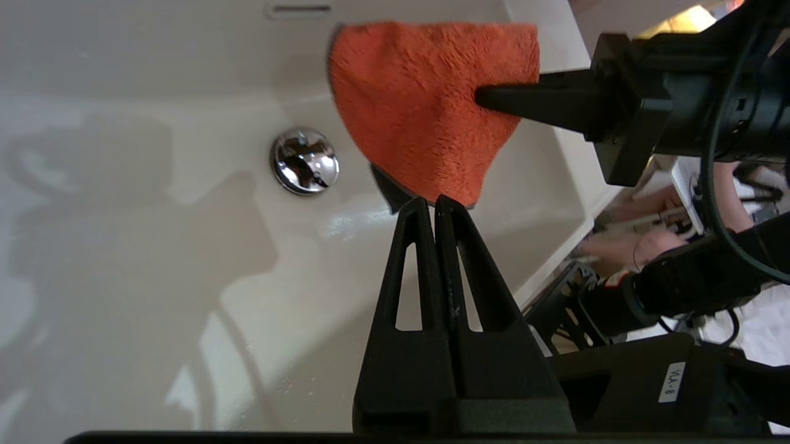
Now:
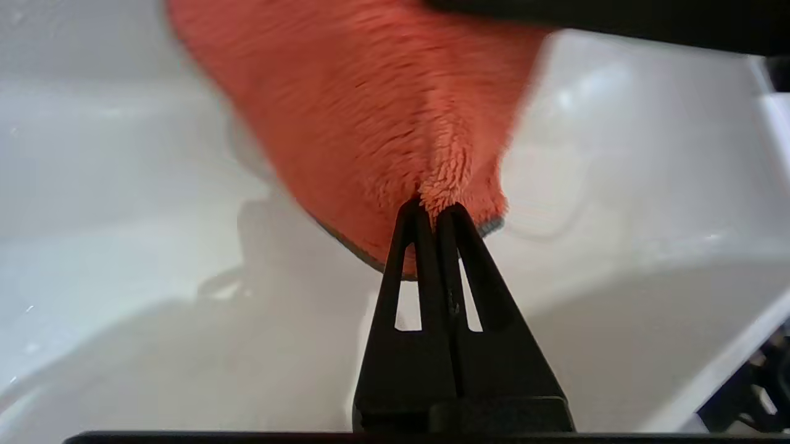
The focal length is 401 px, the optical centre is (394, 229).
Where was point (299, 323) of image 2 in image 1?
[272, 275]
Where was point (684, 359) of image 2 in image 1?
[521, 279]
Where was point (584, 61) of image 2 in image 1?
hidden
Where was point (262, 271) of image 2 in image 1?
[243, 237]
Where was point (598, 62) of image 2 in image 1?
hidden
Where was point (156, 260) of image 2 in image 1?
[166, 228]
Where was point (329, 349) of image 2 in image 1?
[295, 294]
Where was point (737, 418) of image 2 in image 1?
[558, 334]
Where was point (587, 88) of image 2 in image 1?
hidden
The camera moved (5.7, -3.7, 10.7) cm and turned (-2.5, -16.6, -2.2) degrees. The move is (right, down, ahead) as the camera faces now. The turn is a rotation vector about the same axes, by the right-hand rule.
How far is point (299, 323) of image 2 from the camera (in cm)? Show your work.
In image 1: (272, 275)
Lens distortion: small
With the camera's turn undone = (272, 275) rotated by (2.5, 16.6, 2.2) degrees = (391, 253)
Parallax in x = 391 - 299 = 92 px
Pixels from centre = 391 - 394 = -3 px
Depth = (focal length * move right - pixels from centre * move ahead) / parallax = (401 * 5.7 - (-3) * 10.7) / 92 = (2285.7 - (-32.1)) / 92 = 2317.8 / 92 = 25.2 cm
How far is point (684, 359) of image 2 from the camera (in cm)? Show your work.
In image 1: (521, 279)
Lens distortion: small
With the camera's turn undone = (521, 279) rotated by (2.5, 16.6, 2.2) degrees = (663, 275)
Parallax in y = 275 - 359 = -84 px
Pixels from centre = 275 - 229 = 46 px
Depth = (focal length * move down - pixels from centre * move ahead) / parallax = (401 * (-3.7) - 46 * 10.7) / (-84) = (-1483.7 - 492.2) / (-84) = -1975.9 / (-84) = 23.5 cm
